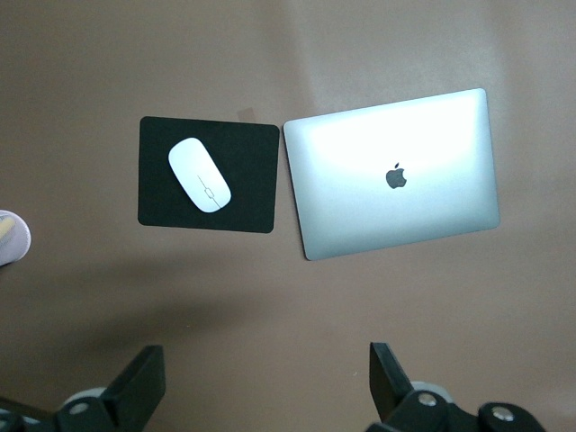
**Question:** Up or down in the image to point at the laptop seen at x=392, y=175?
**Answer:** up

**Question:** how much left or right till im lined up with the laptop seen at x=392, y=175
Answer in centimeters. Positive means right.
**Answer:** 16.2

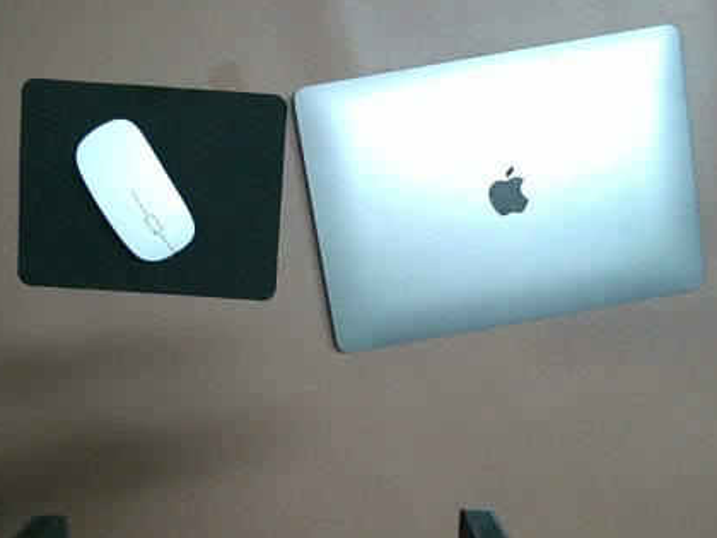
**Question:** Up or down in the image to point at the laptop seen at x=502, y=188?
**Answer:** up

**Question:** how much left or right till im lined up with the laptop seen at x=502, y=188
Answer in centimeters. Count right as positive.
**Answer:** 16.2

